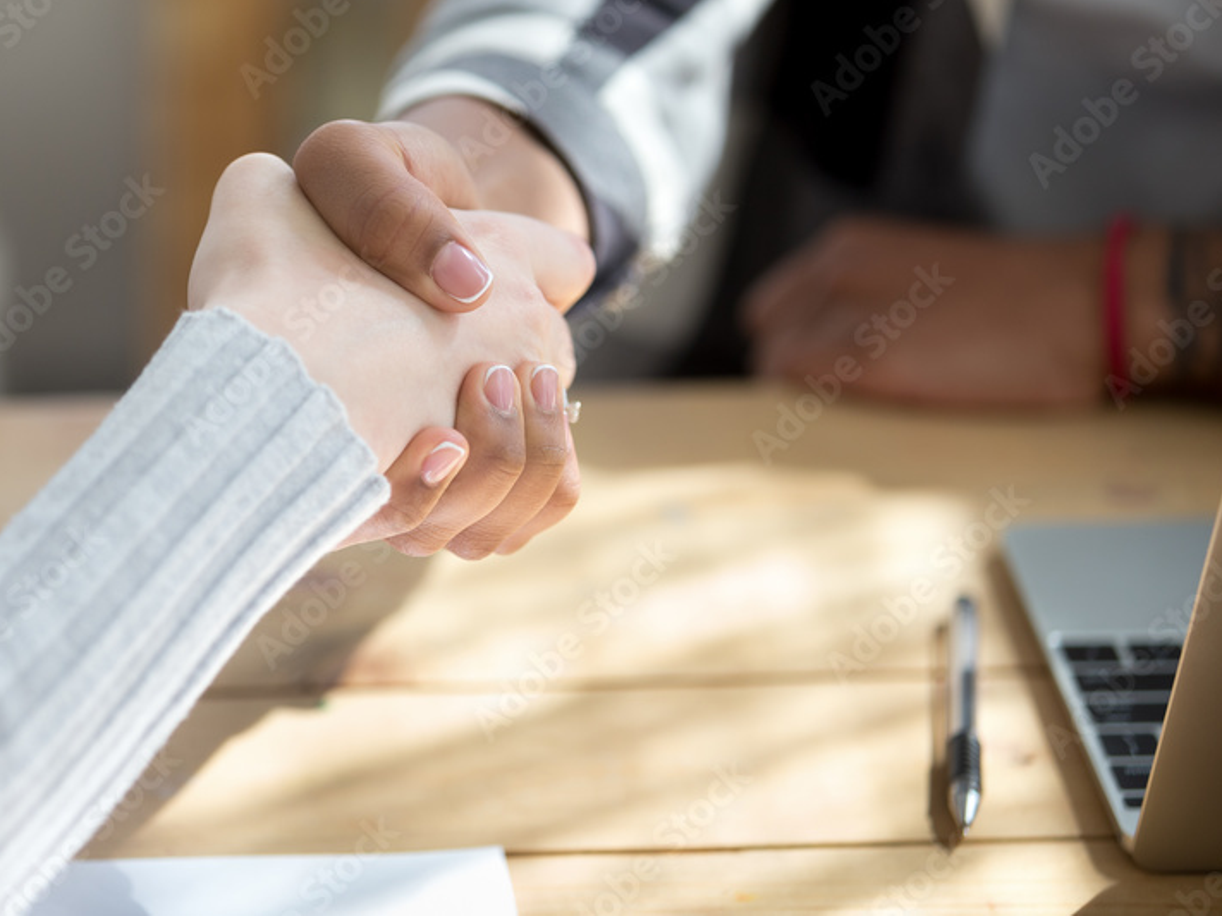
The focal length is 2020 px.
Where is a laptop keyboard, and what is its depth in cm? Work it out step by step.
Position in the image: (1124, 702)
Edges: (1116, 643), (1138, 806)
Size in the image = sqrt((1138 - 1116)^2 + (806 - 643)^2) = 164 px
Real size ≈ 5.8 cm
Distance from the camera = focal length * real size / size in the image = 2020 * 5.8 / 164 = 71.4 cm
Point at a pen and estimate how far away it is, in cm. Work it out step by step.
Position in the image: (963, 717)
Edges: (961, 595), (963, 832)
Size in the image = sqrt((963 - 961)^2 + (832 - 595)^2) = 237 px
Real size ≈ 8.1 cm
Distance from the camera = focal length * real size / size in the image = 2020 * 8.1 / 237 = 69.0 cm
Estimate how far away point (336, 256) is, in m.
0.676
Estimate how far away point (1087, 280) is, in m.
0.959
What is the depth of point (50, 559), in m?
0.560
